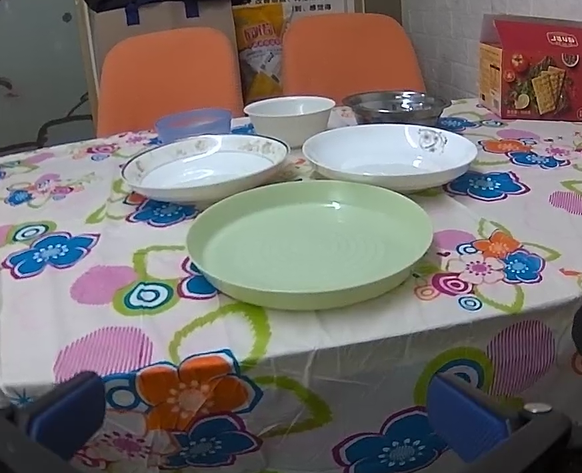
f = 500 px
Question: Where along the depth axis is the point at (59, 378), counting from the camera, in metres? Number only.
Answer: 0.25

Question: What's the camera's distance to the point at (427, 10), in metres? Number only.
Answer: 1.39

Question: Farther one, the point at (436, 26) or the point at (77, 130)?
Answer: point at (77, 130)

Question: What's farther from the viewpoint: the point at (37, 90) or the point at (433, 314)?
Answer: point at (37, 90)

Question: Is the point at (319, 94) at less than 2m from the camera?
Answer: yep

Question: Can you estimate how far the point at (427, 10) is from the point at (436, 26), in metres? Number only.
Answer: 0.07

